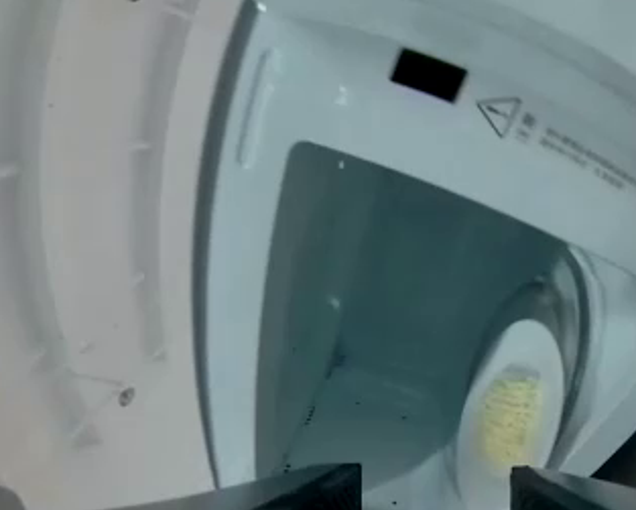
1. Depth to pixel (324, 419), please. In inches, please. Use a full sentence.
The z-distance from the camera to pixel (324, 419) is 14 in.
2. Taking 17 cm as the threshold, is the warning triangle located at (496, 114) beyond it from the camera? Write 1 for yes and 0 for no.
0
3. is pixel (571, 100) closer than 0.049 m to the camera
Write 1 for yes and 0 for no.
0
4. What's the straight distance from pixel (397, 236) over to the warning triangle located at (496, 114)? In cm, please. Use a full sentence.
The segment joining pixel (397, 236) and the warning triangle located at (496, 114) has a length of 29 cm.
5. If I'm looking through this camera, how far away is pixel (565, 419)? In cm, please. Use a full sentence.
The camera is separated from pixel (565, 419) by 13 cm.
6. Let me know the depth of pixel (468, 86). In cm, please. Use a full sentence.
Measured from the camera, pixel (468, 86) is 9 cm away.
